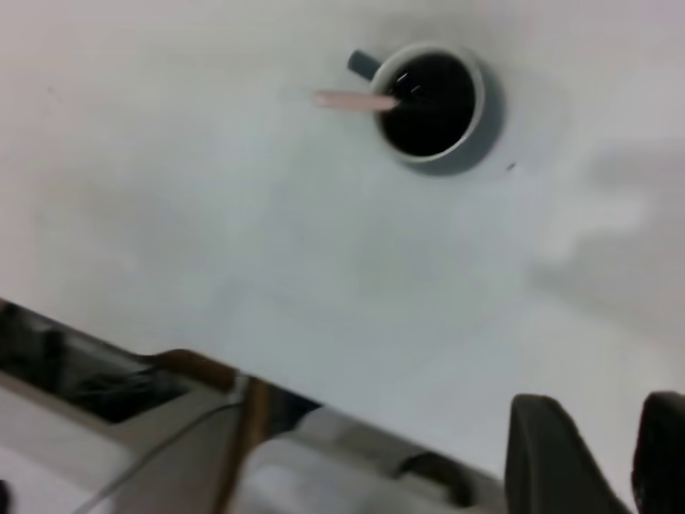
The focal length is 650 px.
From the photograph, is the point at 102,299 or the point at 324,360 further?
the point at 102,299

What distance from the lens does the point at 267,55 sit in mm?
590

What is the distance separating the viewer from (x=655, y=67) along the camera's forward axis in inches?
19.07

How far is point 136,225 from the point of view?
649 millimetres

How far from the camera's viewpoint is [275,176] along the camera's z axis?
1.953 ft

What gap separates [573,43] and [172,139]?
14.35 inches

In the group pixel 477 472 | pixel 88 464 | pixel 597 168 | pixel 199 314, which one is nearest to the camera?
pixel 597 168

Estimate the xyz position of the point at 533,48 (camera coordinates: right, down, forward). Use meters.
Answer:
(0.153, -0.167, 0.513)

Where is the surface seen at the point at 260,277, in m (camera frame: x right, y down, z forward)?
(-0.072, 0.014, 0.607)

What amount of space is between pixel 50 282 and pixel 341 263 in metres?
0.325

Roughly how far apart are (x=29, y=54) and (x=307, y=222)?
35.4 cm

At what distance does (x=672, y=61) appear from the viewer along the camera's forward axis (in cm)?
48.0

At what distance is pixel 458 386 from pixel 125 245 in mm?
353

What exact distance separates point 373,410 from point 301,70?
1.014ft

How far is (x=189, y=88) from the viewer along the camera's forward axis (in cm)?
61.8

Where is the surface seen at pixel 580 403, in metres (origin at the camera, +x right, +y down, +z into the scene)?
(0.193, 0.111, 0.520)

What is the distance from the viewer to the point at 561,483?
9.2cm

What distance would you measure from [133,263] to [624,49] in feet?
1.564

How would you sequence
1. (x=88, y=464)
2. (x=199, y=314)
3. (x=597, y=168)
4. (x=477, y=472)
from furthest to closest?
1. (x=88, y=464)
2. (x=199, y=314)
3. (x=477, y=472)
4. (x=597, y=168)

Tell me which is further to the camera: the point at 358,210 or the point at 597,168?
the point at 358,210

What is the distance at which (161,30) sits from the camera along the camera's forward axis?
0.625 metres

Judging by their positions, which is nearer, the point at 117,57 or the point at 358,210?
the point at 358,210

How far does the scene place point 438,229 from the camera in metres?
0.549
